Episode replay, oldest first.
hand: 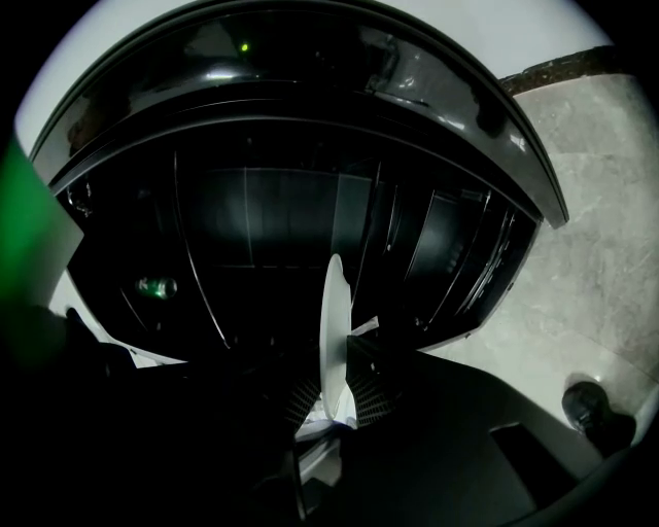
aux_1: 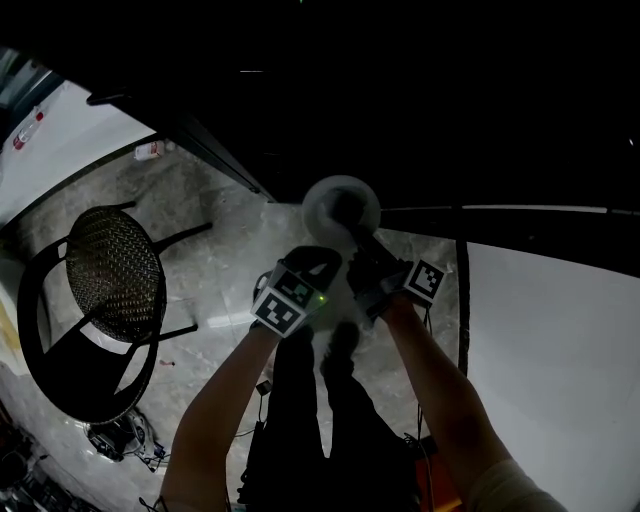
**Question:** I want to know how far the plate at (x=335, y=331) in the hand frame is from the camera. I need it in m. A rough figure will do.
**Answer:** 0.10

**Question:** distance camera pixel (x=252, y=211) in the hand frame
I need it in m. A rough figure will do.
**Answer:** 0.36

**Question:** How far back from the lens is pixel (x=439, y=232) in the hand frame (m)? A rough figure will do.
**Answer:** 0.35

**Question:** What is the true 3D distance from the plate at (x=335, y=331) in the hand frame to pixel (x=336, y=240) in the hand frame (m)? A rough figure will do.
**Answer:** 0.35

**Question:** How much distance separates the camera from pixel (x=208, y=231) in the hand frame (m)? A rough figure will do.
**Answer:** 0.34

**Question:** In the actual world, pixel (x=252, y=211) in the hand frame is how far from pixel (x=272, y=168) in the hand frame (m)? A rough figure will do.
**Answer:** 0.12

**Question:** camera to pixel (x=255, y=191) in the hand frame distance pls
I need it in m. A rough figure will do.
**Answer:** 0.34

